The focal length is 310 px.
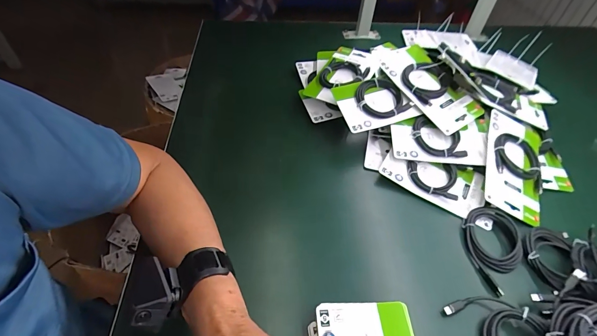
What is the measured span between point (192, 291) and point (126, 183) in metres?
0.141

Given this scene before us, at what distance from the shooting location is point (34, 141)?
24.6 centimetres

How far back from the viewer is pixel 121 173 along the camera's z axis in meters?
0.317

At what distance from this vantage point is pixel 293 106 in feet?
2.164

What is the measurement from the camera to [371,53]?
65.9 cm

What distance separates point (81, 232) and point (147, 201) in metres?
0.788

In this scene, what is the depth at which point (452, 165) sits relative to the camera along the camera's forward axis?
49.8 cm

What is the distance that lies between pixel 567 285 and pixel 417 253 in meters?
0.160

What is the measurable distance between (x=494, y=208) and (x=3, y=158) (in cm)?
56.3

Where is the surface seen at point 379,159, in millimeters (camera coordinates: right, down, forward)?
(137, -15, 529)

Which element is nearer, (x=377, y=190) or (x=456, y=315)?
(x=456, y=315)

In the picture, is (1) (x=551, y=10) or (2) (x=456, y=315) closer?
(2) (x=456, y=315)

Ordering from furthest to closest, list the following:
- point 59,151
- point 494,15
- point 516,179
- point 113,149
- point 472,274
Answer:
1. point 494,15
2. point 516,179
3. point 472,274
4. point 113,149
5. point 59,151

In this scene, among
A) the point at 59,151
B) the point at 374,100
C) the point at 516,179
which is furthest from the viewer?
the point at 374,100

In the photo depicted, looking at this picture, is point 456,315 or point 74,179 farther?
point 456,315

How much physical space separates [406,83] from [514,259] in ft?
1.023

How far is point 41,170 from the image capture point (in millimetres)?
251

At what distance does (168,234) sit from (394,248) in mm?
293

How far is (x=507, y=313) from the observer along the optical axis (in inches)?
14.08

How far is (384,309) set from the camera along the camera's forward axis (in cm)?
34.8

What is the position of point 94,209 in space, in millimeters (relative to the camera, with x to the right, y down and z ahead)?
(-207, 42, 316)

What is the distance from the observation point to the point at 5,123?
22.7 cm

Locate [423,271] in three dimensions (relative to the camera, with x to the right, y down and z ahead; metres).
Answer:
(0.164, 0.136, 0.409)
